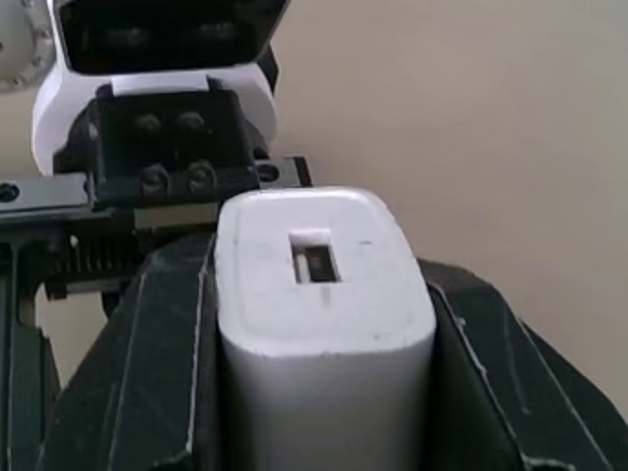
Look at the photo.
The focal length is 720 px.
[INFO] the charger at [322, 331] depth (from camera): 2.8 inches
[INFO] the spot at [439, 460] depth (from camera): 3.0 inches
[INFO] the spot at [2, 360] depth (from camera): 5.3 inches
[INFO] the spot at [375, 316] depth (from camera): 2.9 inches
[INFO] the spot at [128, 243] depth (from camera): 6.5 inches
[INFO] the spot at [559, 400] depth (from camera): 2.6 inches
